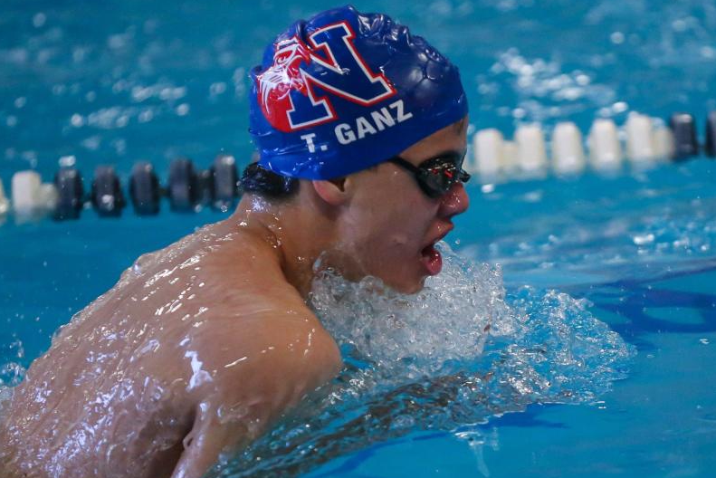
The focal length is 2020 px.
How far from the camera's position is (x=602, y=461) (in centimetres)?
429

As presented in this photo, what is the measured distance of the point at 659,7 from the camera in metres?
15.0

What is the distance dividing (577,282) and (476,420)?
9.08 ft

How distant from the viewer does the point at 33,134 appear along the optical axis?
13.0m

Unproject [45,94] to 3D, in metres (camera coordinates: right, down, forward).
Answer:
(-2.16, -1.00, 14.01)

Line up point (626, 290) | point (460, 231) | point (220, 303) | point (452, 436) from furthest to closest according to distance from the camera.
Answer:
point (460, 231) → point (626, 290) → point (452, 436) → point (220, 303)

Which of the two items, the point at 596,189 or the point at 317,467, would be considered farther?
the point at 596,189

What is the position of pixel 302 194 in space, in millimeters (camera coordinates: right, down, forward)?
(-130, -105, 4762)

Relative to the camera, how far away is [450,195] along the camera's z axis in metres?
4.71

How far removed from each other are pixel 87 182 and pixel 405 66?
6.88m

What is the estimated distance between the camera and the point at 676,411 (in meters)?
4.70

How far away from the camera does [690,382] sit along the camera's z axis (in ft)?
16.6

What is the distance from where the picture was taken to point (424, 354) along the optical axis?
515 centimetres

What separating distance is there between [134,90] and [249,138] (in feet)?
5.24

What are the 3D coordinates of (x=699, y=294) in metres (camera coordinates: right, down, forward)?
(1.12, 0.18, 6.64)

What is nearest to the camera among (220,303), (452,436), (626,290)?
(220,303)

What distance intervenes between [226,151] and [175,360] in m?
8.61

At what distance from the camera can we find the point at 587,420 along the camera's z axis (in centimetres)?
467

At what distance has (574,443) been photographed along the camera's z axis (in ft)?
14.7

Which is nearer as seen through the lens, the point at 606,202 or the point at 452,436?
the point at 452,436

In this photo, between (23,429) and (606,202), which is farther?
(606,202)

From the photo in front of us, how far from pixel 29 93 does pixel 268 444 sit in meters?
10.4

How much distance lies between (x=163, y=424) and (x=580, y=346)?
197 centimetres
